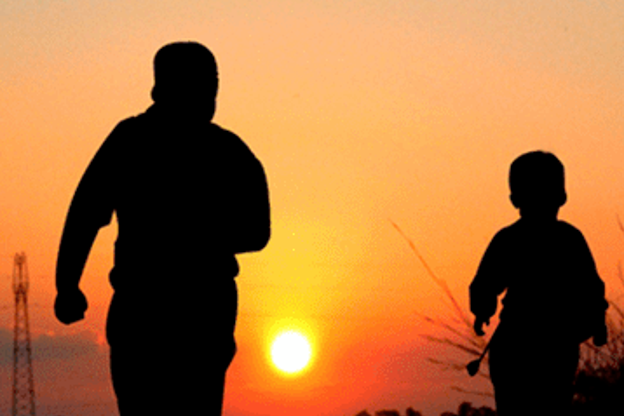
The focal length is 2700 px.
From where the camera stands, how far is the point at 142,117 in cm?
1216

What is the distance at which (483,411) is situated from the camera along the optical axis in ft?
74.2

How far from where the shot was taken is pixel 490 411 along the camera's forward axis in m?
22.6

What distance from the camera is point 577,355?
52.0 feet

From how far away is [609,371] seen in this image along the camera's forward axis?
20.4 m

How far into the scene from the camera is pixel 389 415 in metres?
23.2

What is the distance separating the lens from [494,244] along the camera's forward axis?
15925mm
